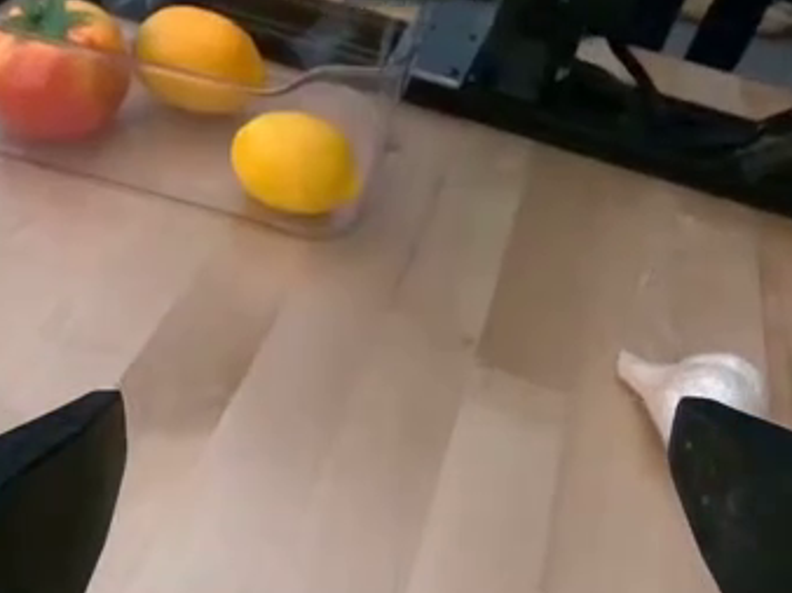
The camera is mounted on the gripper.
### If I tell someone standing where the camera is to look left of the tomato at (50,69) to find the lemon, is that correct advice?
no

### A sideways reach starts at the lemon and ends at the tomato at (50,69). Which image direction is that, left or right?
left

